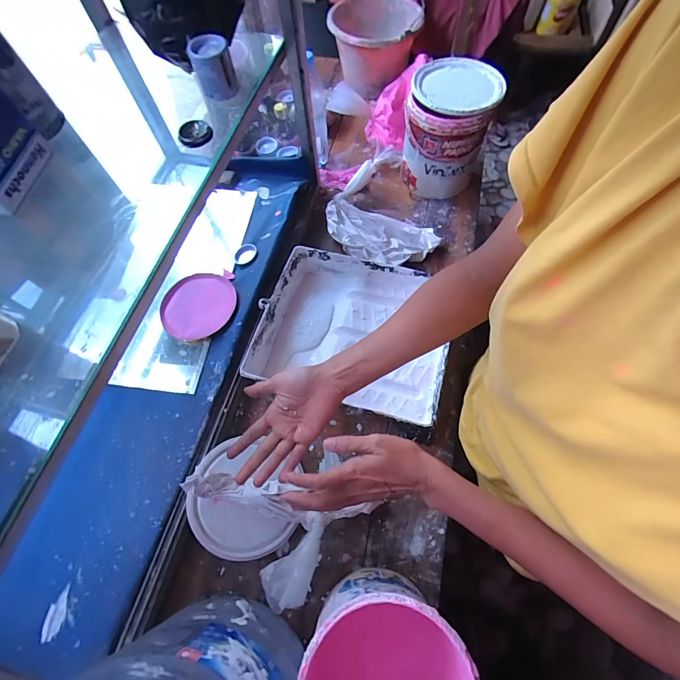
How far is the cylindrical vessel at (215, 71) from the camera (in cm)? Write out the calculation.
Endpoints: (203, 34), (222, 101)
Actual size ≈ 10.1 cm
Size in the image = √((222 - 203)² + (101 - 34)²) = 70 px
Focal length ≈ 350 px
Distance = focal length × actual size / size in the image = 350 × 10.1 / 70 = 50.5 cm
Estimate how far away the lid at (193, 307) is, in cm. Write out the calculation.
Endpoints: (159, 307), (235, 307)
Actual size ≈ 15.2 cm
Size in the image = 235 - 159 = 76 px
Distance = focal length × actual size / size in the image = 350 × 15.2 / 76 = 70.0 cm
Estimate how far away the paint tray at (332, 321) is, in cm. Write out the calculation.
Endpoints: (260, 304), (446, 357)
Actual size ≈ 37.0 cm
Size in the image = √((446 - 260)² + (357 - 304)²) = 193 px
Distance = focal length × actual size / size in the image = 350 × 37.0 / 193 = 67.1 cm
